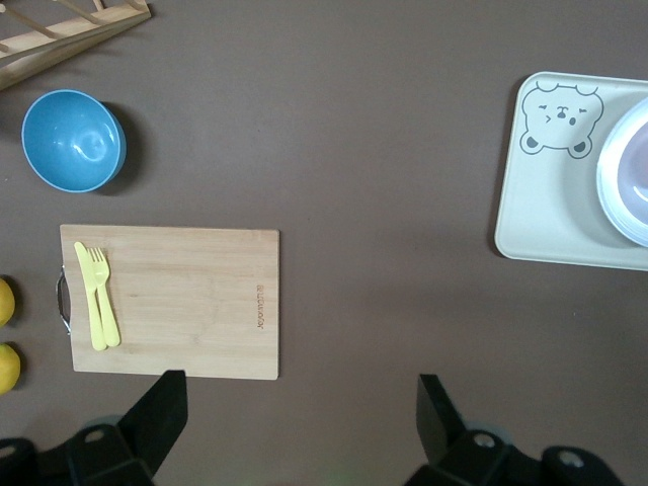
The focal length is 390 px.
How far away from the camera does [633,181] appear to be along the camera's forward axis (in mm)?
571

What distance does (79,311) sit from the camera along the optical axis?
0.61 metres

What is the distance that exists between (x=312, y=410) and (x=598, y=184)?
0.56 meters

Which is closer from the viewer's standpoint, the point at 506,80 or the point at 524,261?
the point at 506,80

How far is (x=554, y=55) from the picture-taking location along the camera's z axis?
0.55 m

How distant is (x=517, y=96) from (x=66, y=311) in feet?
2.47

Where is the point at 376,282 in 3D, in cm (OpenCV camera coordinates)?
(7.5, 5.5, 60.3)

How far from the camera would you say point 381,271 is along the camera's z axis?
1.968 feet

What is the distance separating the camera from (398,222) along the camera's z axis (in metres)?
0.59

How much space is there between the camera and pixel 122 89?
56.0cm

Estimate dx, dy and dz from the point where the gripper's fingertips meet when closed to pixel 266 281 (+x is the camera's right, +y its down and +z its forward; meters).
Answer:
(-0.081, -0.010, 0.427)

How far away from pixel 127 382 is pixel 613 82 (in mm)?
863

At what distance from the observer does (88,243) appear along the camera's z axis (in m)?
0.59

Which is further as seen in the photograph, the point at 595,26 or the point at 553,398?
the point at 553,398

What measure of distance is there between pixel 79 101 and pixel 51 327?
35.5 centimetres

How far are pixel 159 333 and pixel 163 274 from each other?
95 mm

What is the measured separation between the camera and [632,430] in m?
0.64

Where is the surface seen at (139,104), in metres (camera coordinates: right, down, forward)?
(-0.272, -0.206, 0.564)

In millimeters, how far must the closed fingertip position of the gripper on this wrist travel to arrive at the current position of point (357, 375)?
489

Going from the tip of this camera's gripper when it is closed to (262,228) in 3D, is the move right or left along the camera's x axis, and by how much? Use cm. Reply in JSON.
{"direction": "left", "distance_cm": 8.6}

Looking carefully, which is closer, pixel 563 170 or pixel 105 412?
pixel 563 170

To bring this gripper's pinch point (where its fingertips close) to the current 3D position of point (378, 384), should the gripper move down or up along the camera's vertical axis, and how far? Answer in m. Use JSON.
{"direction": "down", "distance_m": 0.158}

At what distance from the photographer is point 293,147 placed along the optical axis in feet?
1.87

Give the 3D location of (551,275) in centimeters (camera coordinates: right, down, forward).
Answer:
(34.4, 4.4, 59.8)

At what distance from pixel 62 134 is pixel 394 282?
0.53 metres
